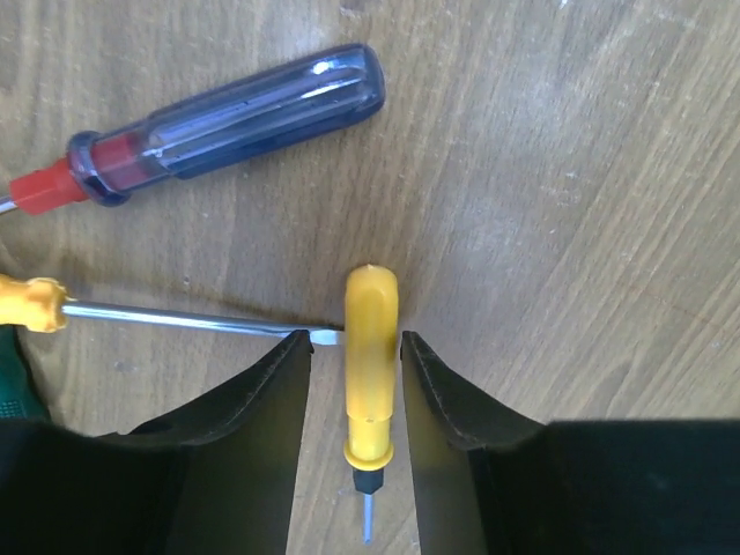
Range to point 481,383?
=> Somewhere near 17.2 centimeters.
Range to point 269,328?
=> Somewhere near 15.3 centimeters.
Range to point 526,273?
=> Somewhere near 14.8 centimeters.
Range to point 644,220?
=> Somewhere near 13.8 centimeters.
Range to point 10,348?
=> Somewhere near 15.7 centimeters.
